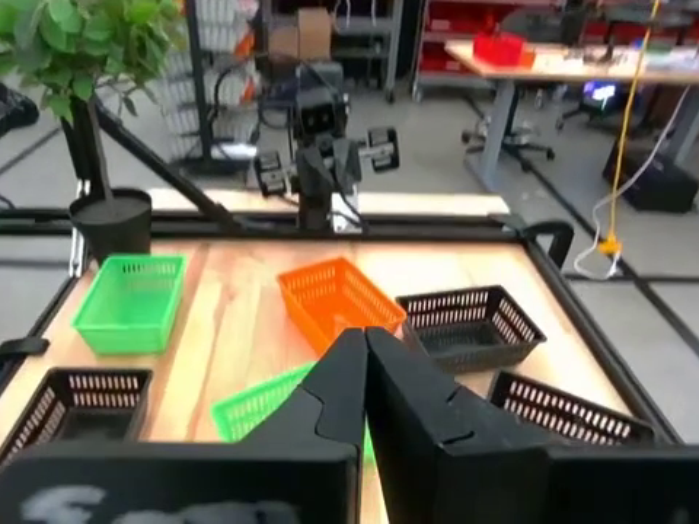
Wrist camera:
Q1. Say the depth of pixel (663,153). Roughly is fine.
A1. 290 cm

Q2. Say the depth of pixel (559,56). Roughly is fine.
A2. 257 cm

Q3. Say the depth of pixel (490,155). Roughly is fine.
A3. 284 cm

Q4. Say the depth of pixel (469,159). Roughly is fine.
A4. 321 cm

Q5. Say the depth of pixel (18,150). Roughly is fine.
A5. 307 cm

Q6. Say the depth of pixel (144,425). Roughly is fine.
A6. 49 cm

